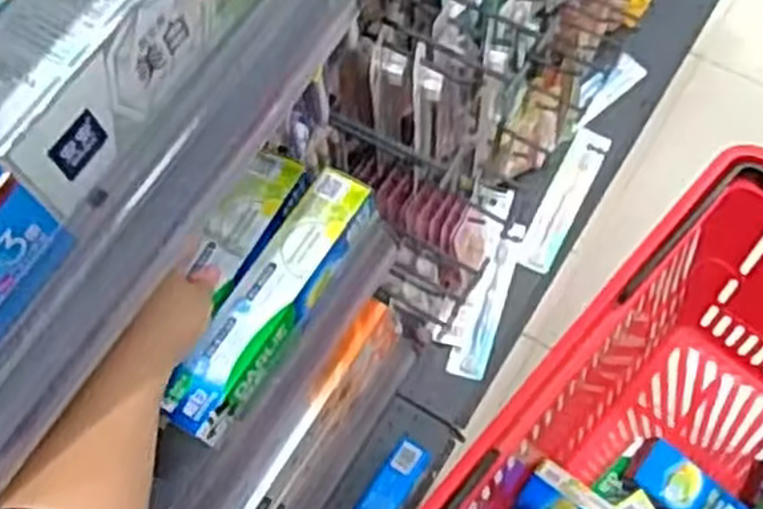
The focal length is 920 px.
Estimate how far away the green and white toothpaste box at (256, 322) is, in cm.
61.6
